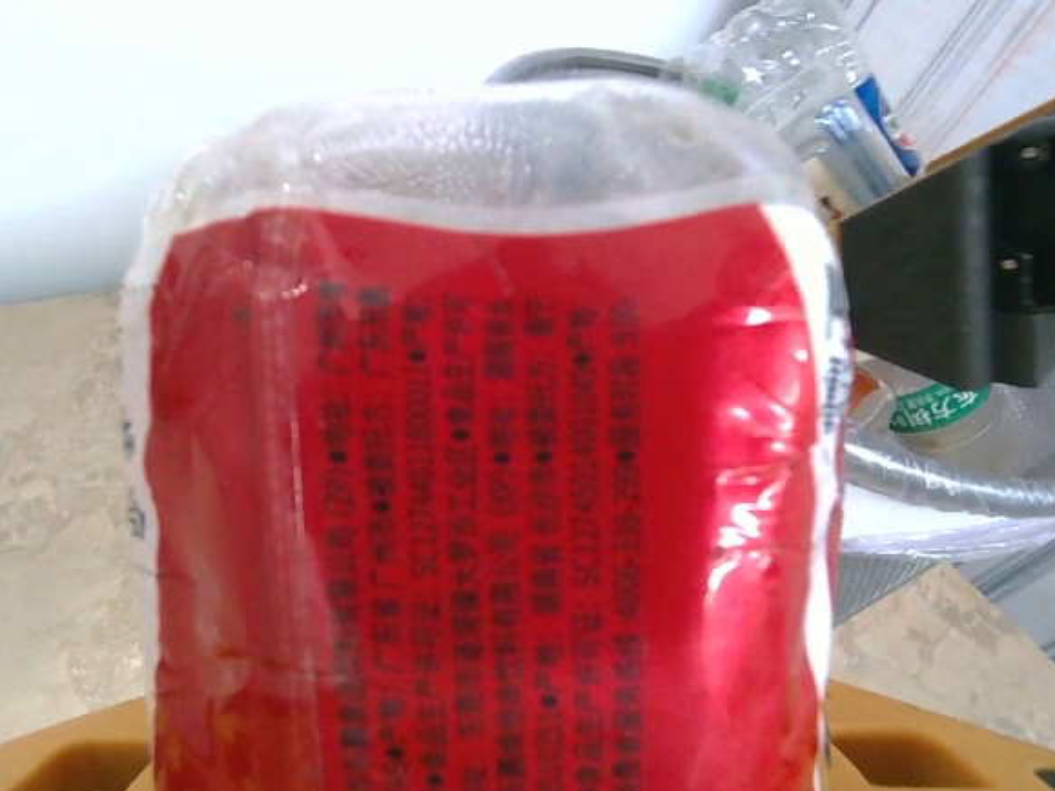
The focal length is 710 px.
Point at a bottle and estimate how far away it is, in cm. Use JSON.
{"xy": [494, 547], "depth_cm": 5.4}
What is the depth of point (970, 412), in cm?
26.8
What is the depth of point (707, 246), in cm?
5.4
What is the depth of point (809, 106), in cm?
25.0
